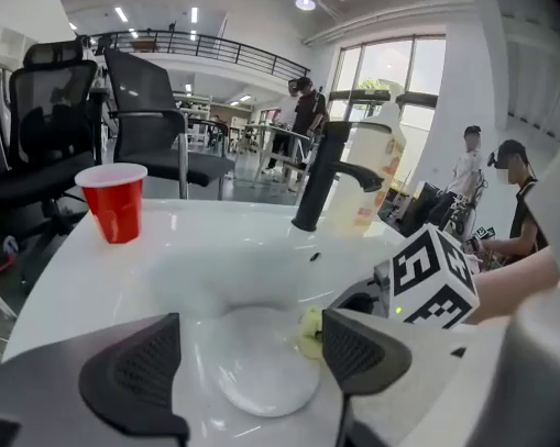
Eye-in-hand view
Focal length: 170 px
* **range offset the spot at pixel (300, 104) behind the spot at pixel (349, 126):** 184.0 cm.
